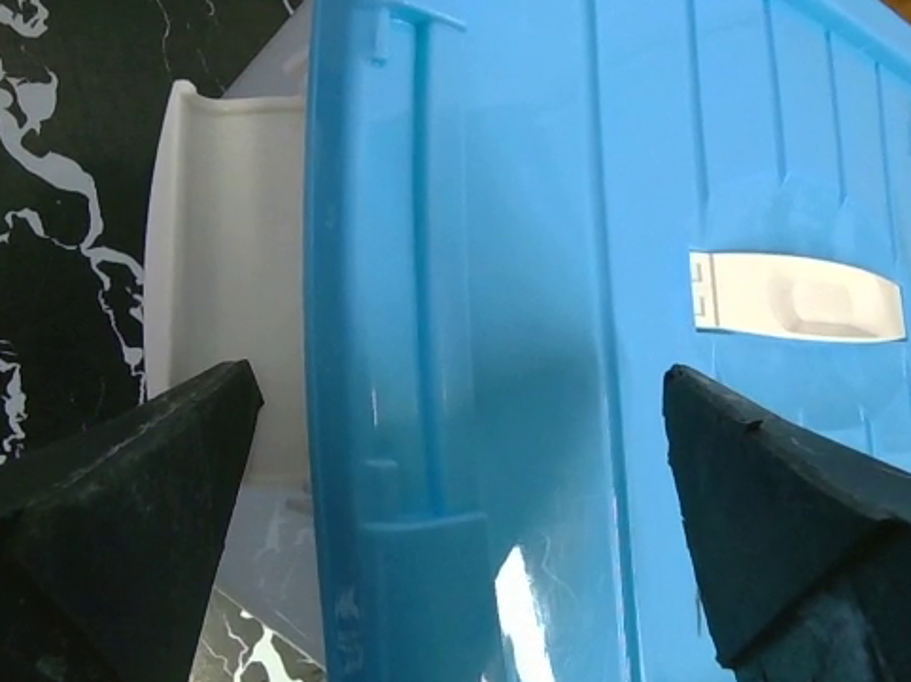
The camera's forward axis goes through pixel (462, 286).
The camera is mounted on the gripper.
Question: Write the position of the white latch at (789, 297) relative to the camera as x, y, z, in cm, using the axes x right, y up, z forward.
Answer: (9.5, -0.3, 21.4)

